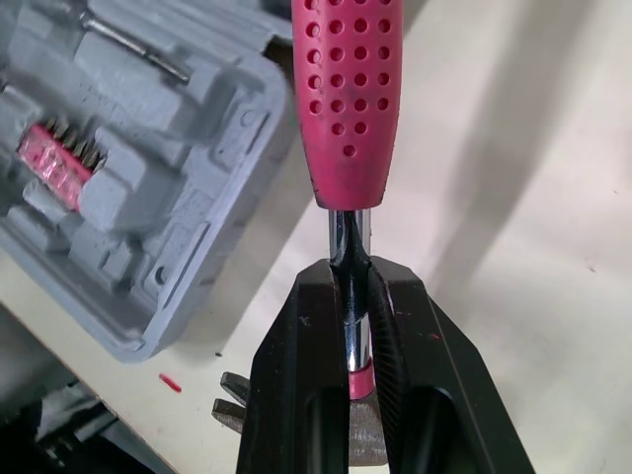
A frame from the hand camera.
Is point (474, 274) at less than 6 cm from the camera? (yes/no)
No

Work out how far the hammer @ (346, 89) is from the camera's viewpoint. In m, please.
0.075 m

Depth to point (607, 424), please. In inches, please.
4.2 in

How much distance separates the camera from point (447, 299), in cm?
12.3 cm

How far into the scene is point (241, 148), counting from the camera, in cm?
13.6 cm

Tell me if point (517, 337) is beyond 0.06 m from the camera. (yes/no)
Yes

